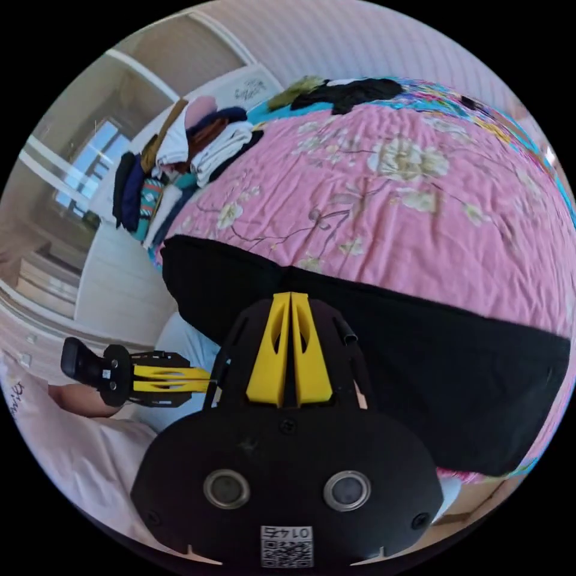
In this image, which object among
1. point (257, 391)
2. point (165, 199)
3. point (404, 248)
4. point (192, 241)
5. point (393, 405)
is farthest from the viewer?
point (165, 199)

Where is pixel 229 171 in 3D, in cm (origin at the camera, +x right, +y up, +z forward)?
(-21.7, 44.4, 49.5)

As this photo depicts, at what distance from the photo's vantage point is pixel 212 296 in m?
0.302

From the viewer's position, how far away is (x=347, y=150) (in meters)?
0.285

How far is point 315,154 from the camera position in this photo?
12.68 inches

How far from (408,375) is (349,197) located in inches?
10.33

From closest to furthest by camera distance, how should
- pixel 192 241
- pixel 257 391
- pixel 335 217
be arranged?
pixel 257 391 < pixel 335 217 < pixel 192 241

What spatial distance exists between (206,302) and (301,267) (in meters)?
0.207

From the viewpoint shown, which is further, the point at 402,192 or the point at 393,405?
the point at 402,192

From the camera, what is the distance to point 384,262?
0.183 meters

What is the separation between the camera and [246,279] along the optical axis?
0.265 meters

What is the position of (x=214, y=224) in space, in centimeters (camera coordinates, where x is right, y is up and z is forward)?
(-19.2, 17.8, 38.7)

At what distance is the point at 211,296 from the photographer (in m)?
0.304

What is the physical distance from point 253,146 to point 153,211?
0.511 m

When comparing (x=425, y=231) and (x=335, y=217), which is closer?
(x=425, y=231)

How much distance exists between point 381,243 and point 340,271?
2.58 inches

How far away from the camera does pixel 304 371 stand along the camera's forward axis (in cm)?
6.6

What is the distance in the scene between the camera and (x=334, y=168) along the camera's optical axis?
0.926 feet

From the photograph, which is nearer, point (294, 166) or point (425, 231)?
point (425, 231)

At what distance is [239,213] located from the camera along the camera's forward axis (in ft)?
1.137

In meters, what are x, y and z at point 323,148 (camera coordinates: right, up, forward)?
(0.086, 0.358, 0.318)

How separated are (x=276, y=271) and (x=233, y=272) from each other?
0.089 metres

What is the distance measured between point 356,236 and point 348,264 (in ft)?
0.148
